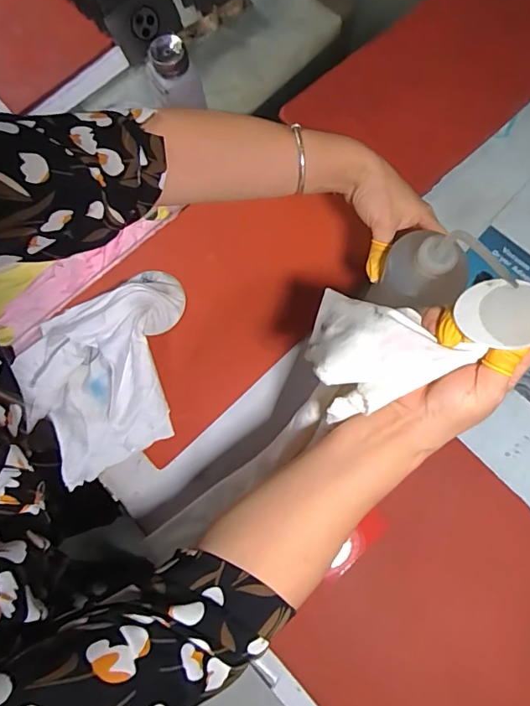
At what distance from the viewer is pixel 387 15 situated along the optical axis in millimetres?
716

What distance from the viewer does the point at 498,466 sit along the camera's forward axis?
515mm

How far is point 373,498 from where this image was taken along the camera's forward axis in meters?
0.334

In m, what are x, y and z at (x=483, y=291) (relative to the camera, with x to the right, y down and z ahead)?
(0.146, -0.041, 0.326)

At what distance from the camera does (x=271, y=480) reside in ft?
1.160

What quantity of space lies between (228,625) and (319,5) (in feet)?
2.654

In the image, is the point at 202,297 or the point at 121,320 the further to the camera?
the point at 202,297

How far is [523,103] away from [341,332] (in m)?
0.485

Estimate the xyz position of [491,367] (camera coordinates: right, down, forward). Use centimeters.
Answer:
(14.6, 0.9, 31.7)

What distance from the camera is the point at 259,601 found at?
0.308 metres

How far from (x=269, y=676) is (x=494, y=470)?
0.981ft

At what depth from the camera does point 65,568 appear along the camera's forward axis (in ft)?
1.764

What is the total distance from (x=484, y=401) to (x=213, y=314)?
327 millimetres

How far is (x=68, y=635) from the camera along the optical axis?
26.1cm

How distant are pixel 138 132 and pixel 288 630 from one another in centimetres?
47.3

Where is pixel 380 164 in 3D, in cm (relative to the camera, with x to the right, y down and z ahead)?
(10.3, -16.9, 43.5)

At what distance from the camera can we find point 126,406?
0.516 meters

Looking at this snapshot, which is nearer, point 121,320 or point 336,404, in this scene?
point 336,404

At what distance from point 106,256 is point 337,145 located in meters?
0.310

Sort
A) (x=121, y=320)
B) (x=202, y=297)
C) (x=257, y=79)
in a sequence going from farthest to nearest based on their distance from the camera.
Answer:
(x=257, y=79) → (x=202, y=297) → (x=121, y=320)

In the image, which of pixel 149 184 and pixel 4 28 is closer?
pixel 149 184

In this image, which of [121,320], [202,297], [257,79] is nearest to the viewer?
[121,320]

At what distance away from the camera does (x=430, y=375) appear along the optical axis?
32.5cm
